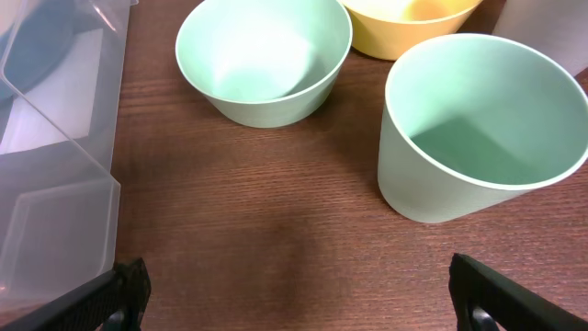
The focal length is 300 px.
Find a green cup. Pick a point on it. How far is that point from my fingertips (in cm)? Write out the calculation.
Where the fingertips would meet: at (290, 274), depth ≈ 9.5 cm
Green cup: at (484, 138), depth ≈ 16.6 cm
Forward = object depth − fingertip depth = 16.6 − 9.5 = 7.1 cm
Right of the fingertips ≈ 10.9 cm
Down from the fingertips ≈ -4.9 cm
Straight-line distance = √(forward² + right² + down²) = √(7.1² + 10.9² + (-4.9)²) = 13.9 cm
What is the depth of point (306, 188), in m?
0.20
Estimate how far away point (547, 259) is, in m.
0.17
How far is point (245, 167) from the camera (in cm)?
20.9
